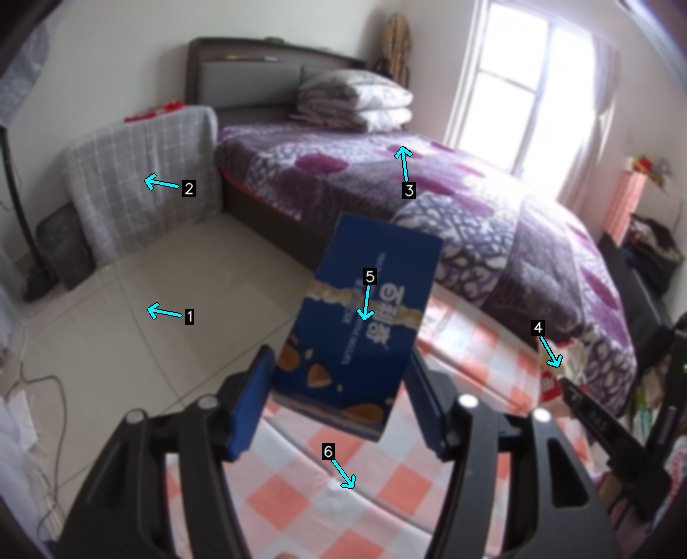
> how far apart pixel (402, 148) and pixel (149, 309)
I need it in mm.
1339
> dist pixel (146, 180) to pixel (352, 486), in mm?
1116
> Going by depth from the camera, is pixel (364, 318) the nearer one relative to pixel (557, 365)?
Yes.
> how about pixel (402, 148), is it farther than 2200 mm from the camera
No.
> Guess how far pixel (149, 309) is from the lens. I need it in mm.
689
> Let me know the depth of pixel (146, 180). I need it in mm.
764
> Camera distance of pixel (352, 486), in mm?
252
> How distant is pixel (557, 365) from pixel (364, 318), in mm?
216
